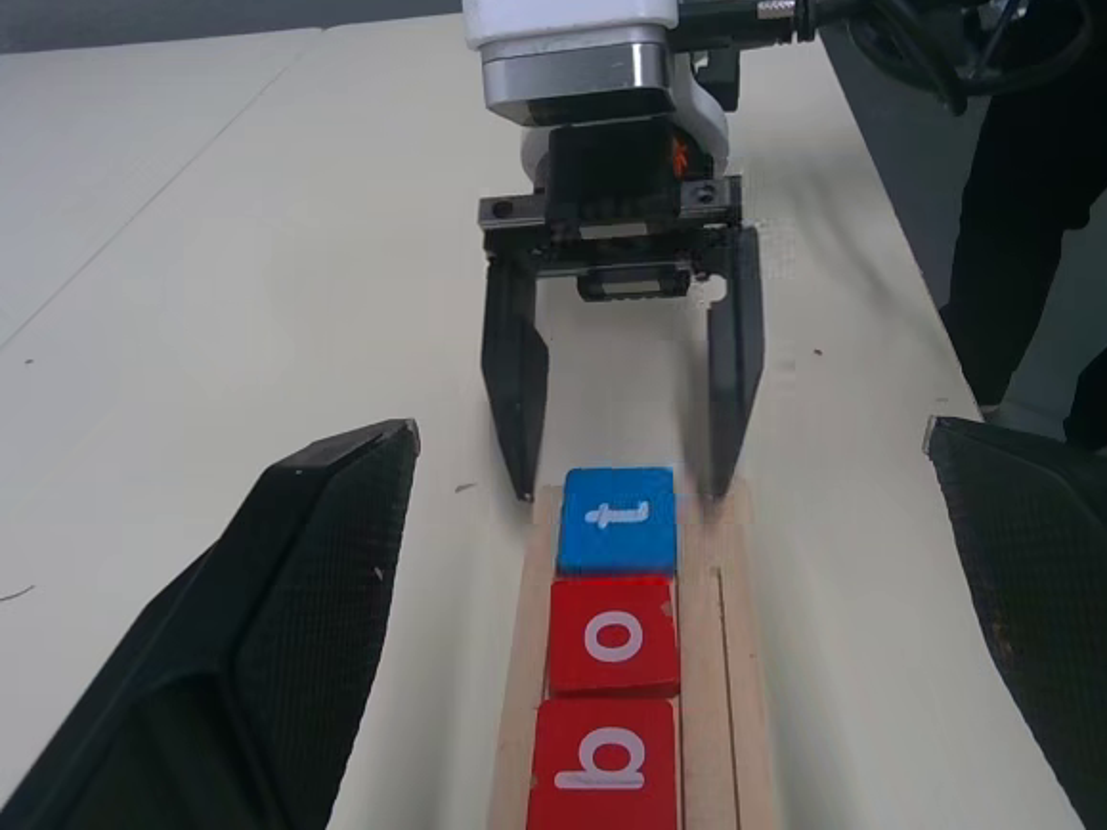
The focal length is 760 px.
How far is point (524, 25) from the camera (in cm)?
15.3
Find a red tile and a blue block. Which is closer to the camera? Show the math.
Red tile: pixel (614, 647), depth ~ 17.7 cm
Blue block: pixel (618, 513), depth ~ 20.1 cm
Comparison: 17.7 < 20.1
Answer: red tile
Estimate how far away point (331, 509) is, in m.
0.074
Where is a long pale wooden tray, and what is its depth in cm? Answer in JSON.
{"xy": [723, 720], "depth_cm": 17.3}
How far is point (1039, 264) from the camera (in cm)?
86.9
